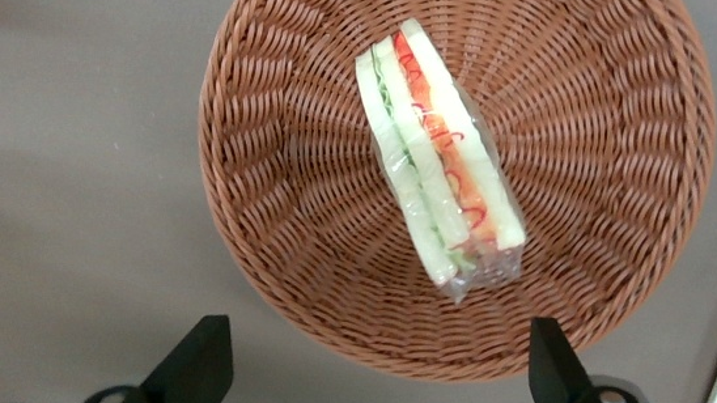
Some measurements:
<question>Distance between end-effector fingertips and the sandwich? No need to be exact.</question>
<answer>Approx. 10 cm.</answer>
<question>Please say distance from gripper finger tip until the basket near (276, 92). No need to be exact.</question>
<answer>Approx. 20 cm.</answer>
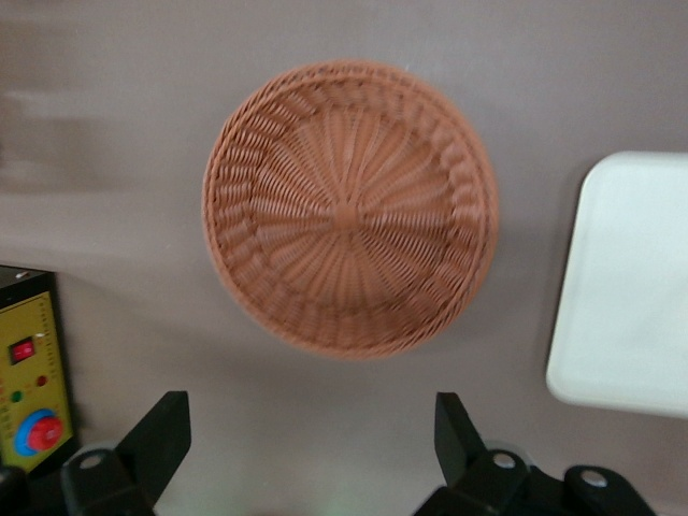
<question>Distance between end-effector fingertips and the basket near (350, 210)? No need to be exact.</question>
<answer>Approx. 30 cm.</answer>
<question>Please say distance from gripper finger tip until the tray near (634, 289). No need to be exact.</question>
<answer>Approx. 40 cm.</answer>
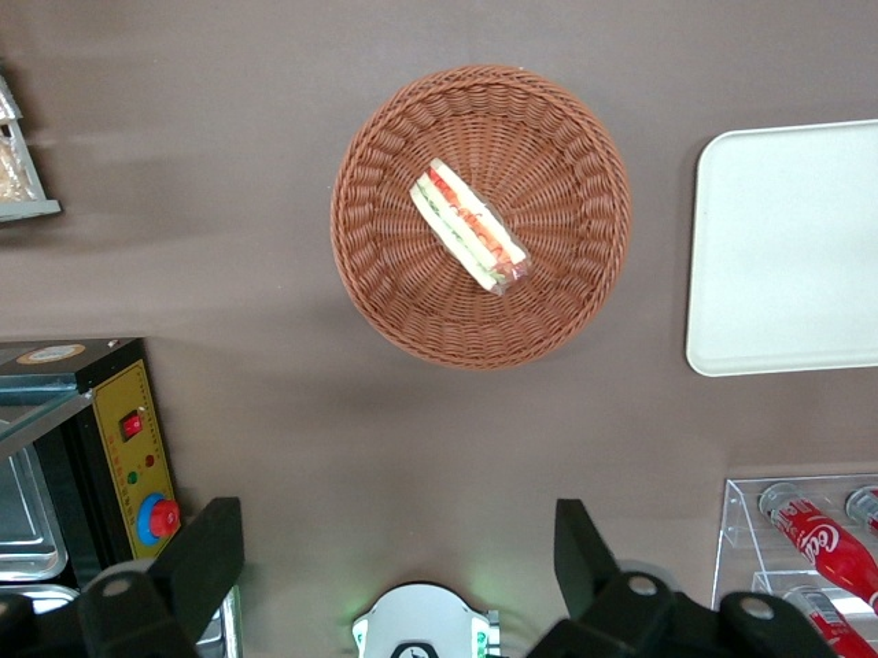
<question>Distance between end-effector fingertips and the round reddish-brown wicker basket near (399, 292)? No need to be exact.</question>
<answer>Approx. 43 cm.</answer>
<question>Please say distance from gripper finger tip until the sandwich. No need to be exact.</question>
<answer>Approx. 35 cm.</answer>
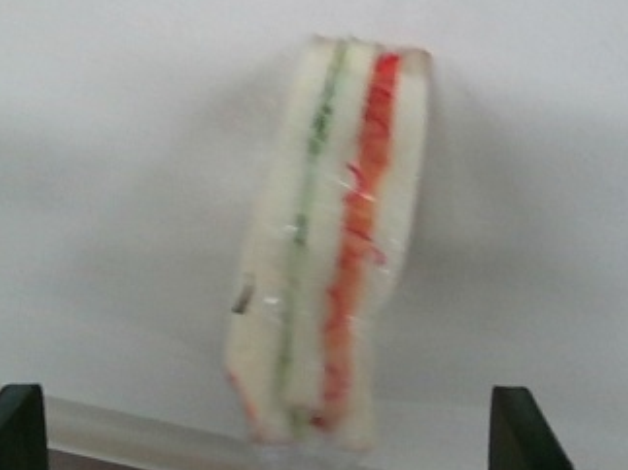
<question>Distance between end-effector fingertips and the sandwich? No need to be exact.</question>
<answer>Approx. 10 cm.</answer>
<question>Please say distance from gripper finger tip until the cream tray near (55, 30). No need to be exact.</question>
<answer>Approx. 19 cm.</answer>
